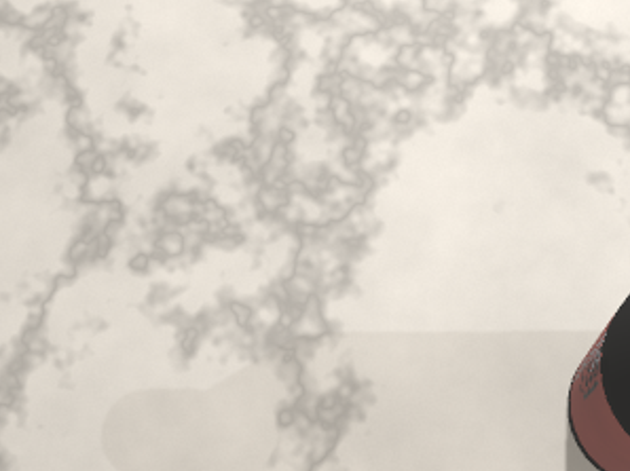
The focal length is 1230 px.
What is the direct line distance between the spot at pixel (182, 229) and the spot at pixel (17, 119), in cm? 10.0 centimeters
Measure the spot at pixel (428, 180) to the spot at pixel (271, 254), straight line. (in cm) 8.0 centimeters
Estimate how far from the lens the spot at pixel (17, 119) is. (in cm) 59.3 centimeters
